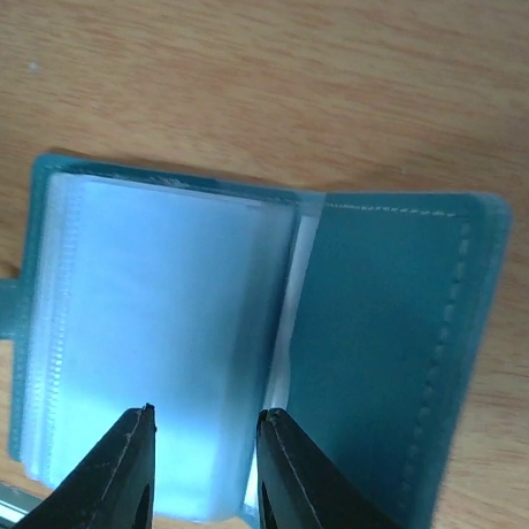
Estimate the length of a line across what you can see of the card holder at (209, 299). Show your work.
True size ≈ 10.0 cm
Edge pixels: (167, 514), (198, 177)
Size in pixels = √((198 − 167)² + (514 − 177)²) = 338 px
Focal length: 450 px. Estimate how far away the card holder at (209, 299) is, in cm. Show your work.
Distance = focal length × true size / size in pixels = 450 × 10.0 / 338 = 13.3 cm
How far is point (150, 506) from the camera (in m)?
0.094
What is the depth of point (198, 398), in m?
0.127
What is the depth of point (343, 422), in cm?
9.3
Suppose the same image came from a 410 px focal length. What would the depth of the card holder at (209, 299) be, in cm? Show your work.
Distance = focal length × true size / size in pixels = 410 × 10.0 / 338 = 12.1 cm
